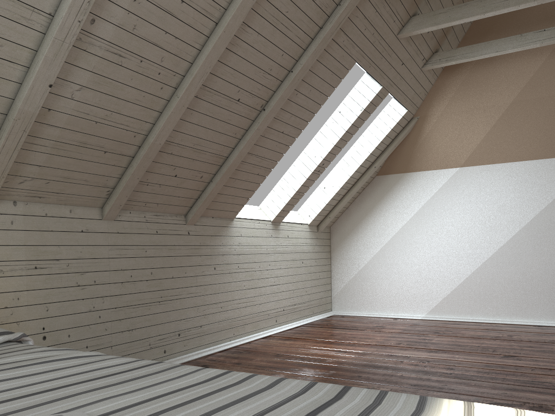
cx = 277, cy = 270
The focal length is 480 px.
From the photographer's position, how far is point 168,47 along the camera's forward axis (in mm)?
1823

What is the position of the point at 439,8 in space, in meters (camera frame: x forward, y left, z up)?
(2.88, -0.98, 1.58)

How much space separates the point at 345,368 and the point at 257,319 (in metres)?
1.09

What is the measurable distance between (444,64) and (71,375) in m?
3.34

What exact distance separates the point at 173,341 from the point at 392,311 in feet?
7.60

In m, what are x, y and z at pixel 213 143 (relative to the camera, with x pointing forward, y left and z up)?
(2.45, 0.33, 0.65)

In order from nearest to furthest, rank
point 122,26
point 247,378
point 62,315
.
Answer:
point 247,378
point 122,26
point 62,315

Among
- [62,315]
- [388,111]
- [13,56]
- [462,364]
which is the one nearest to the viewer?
[13,56]

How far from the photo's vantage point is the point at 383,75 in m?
3.05

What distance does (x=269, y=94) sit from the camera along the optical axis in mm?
2440

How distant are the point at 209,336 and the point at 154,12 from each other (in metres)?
1.86

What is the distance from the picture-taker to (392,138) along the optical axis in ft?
12.9

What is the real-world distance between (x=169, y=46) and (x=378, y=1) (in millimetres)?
1234

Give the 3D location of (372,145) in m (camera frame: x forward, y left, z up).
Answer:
(3.86, -0.77, 1.00)

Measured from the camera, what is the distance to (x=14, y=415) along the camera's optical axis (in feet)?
1.61

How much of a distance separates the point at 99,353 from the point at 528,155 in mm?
3802

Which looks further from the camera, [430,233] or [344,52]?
[430,233]

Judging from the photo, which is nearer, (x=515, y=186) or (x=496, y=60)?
(x=496, y=60)

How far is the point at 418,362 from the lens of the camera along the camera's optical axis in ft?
8.57

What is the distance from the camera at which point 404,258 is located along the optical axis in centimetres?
426

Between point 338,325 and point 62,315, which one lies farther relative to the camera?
point 338,325

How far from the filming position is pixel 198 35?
1.87 meters

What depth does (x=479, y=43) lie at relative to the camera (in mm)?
3126
